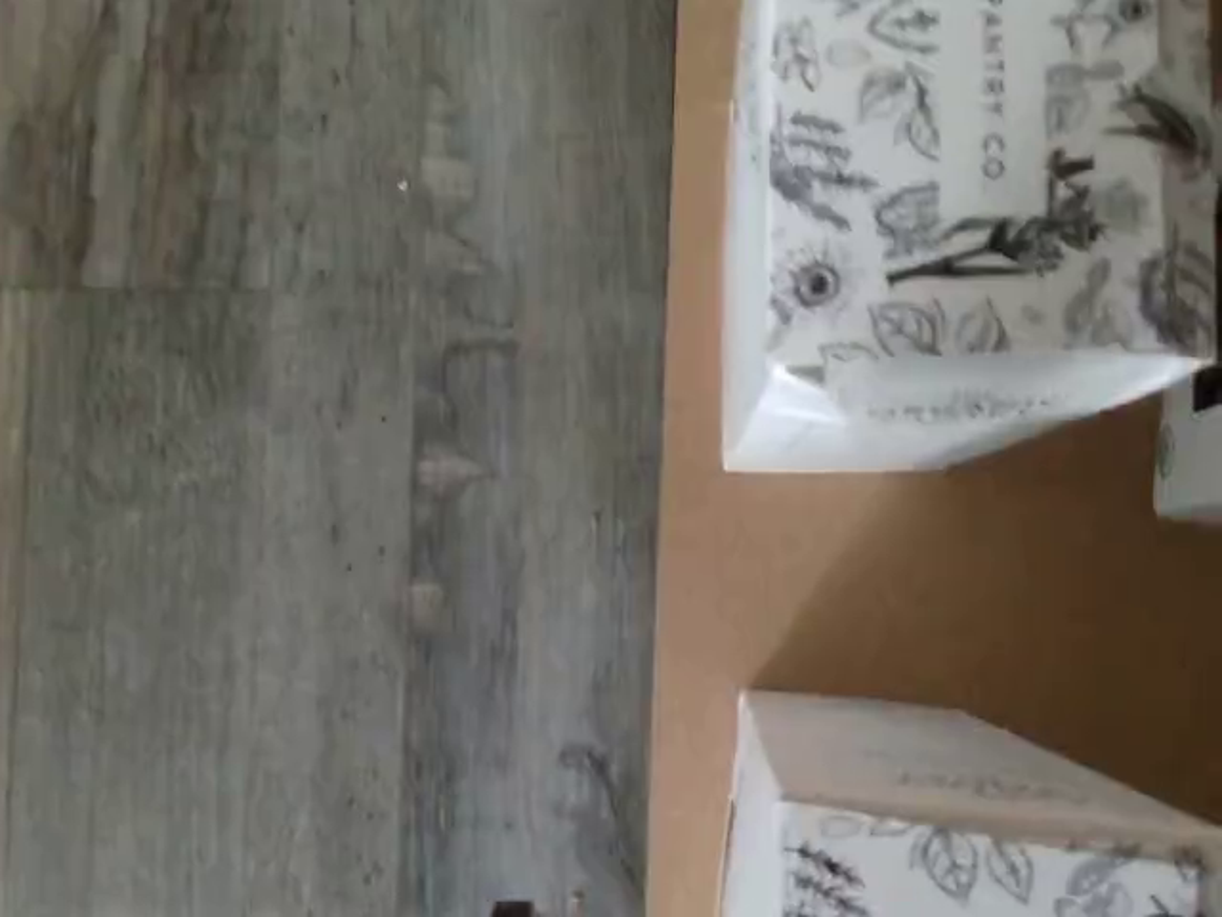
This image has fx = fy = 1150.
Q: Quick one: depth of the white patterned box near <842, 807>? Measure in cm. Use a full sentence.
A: From the lens, the white patterned box near <842, 807> is about 16.2 centimetres away.
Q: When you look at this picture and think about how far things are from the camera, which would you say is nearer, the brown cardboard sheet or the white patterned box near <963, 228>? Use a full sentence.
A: Depth-wise, of the brown cardboard sheet and the white patterned box near <963, 228>, the nearer is the white patterned box.
